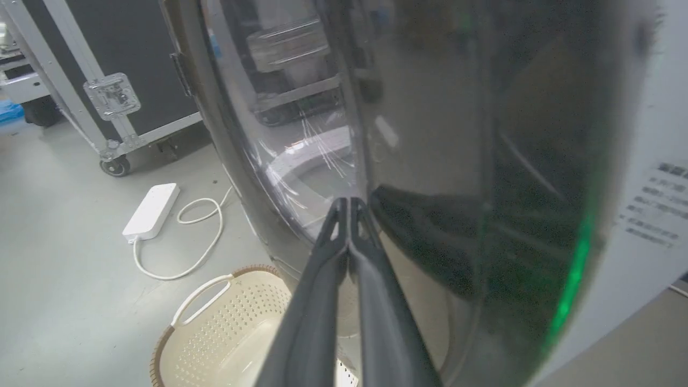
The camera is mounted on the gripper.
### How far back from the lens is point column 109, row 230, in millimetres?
Estimated at 821mm.

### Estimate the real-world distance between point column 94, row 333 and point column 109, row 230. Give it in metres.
0.371m

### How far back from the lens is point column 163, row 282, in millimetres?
661mm.

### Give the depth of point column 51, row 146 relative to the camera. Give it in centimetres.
It's about 135.8cm away.

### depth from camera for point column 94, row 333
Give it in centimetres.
About 56.7cm from the camera.

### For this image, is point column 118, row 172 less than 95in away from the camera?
yes

